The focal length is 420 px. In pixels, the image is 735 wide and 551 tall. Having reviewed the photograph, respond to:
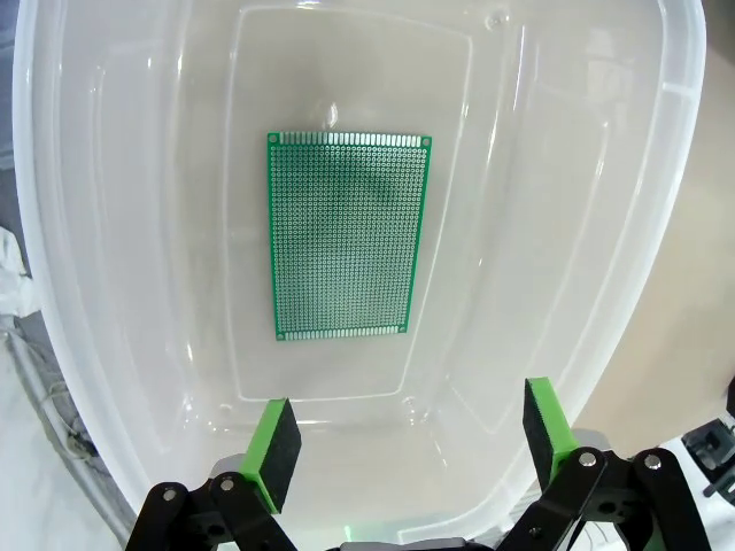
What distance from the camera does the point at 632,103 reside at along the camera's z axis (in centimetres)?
13.1

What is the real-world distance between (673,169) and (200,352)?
0.26 meters

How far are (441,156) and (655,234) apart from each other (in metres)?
0.11

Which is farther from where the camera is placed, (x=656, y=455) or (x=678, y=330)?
(x=678, y=330)

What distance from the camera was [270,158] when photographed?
19.2 centimetres

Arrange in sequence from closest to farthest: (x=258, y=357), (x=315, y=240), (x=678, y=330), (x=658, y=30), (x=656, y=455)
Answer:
1. (x=656, y=455)
2. (x=658, y=30)
3. (x=315, y=240)
4. (x=258, y=357)
5. (x=678, y=330)

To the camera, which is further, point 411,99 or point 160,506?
point 411,99

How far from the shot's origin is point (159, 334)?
21.9 cm

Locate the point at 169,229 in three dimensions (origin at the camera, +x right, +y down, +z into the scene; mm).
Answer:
(-103, -27, 198)

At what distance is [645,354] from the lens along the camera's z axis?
1.148 feet

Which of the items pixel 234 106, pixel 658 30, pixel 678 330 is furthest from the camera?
pixel 678 330

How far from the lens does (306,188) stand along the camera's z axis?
0.20 meters

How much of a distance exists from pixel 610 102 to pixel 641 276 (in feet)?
0.24

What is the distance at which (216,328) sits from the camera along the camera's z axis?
0.23m

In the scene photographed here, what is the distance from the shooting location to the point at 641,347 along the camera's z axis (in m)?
0.34

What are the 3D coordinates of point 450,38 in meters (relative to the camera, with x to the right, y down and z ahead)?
(0.040, -0.119, 0.177)

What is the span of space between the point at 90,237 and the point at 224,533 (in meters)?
0.10

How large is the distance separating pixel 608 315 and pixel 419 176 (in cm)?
11.6

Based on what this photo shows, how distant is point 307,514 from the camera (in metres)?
0.25

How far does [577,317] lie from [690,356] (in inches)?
14.23

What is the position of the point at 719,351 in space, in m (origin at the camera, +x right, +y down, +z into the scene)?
(0.465, 0.093, 0.406)

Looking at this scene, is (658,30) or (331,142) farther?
(331,142)

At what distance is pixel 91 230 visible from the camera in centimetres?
12.0
